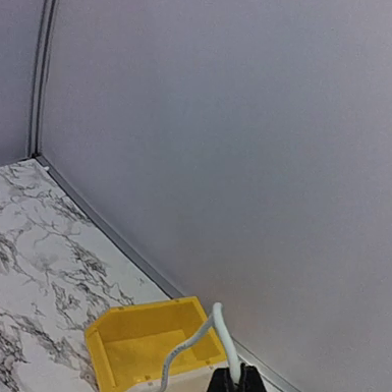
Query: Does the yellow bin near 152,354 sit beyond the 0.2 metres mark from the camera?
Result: Yep.
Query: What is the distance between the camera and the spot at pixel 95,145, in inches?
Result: ~28.1 inches.
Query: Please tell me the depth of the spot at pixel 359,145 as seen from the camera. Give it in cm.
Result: ~36.9 centimetres.
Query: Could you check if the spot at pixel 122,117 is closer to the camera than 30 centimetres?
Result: Nope.
